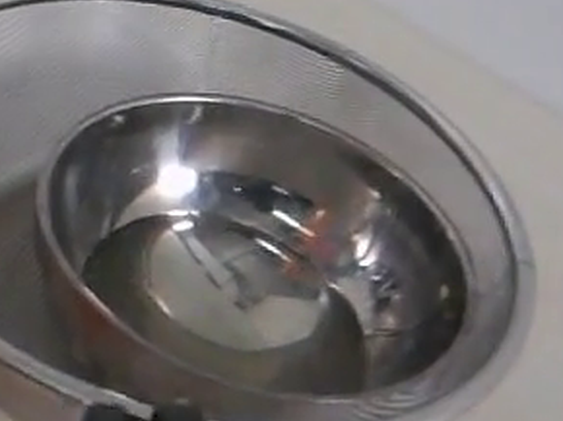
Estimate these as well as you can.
Question: distance camera the spot at (307, 86)
Answer: The spot at (307, 86) appears at a camera distance of 15.3in.

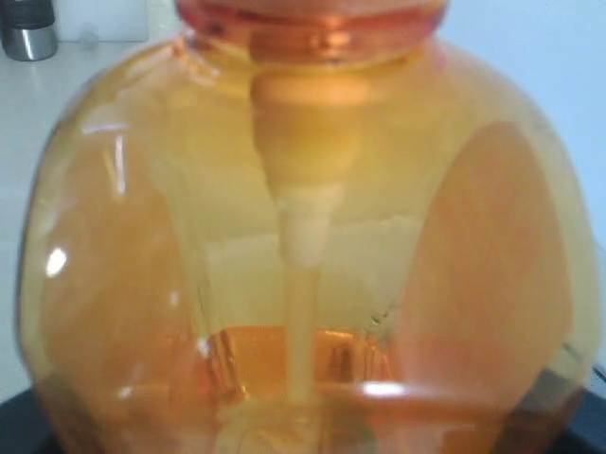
Question: distance camera the spot at (554, 67)
Answer: The spot at (554, 67) appears at a camera distance of 21.7in.

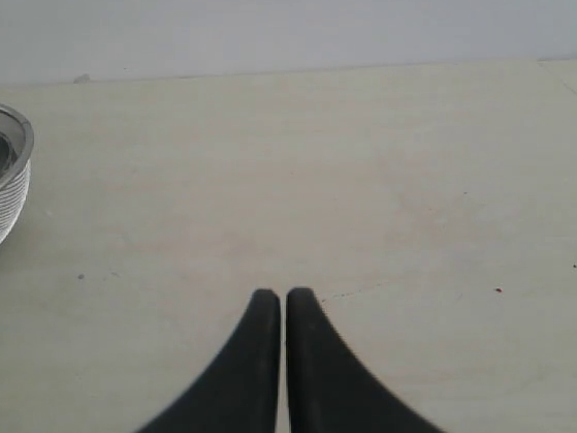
Question: distance camera the spot at (161, 224)
Answer: The spot at (161, 224) appears at a camera distance of 16.3in.

